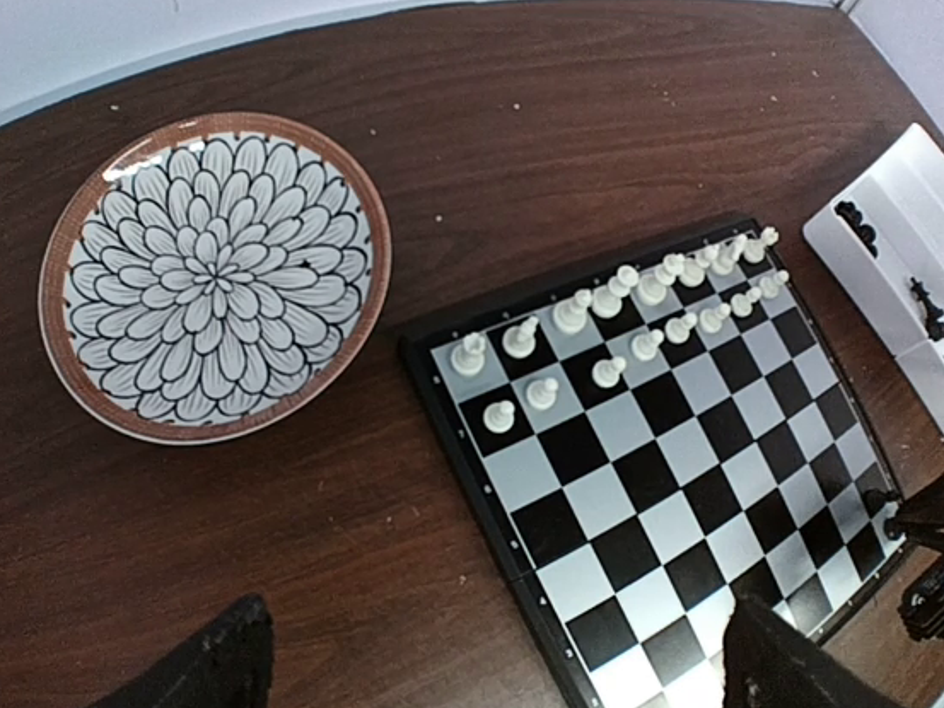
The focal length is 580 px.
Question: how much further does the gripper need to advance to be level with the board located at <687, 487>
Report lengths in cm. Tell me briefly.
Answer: Roughly 18.3 cm.

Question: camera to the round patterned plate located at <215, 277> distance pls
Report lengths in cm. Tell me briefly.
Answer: Roughly 30.5 cm.

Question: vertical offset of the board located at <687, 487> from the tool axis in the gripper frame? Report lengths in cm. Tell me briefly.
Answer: Shift 11.7 cm down.

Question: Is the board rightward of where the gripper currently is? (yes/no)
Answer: Yes.

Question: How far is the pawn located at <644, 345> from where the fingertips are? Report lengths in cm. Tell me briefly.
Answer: I estimate 25.9 cm.

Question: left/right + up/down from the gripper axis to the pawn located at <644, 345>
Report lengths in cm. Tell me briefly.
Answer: Go 8.5 cm right and 5.4 cm down.

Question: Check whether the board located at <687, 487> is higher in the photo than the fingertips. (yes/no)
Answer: Yes.

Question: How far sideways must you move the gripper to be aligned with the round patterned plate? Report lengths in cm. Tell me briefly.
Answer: Around 16.5 cm left.

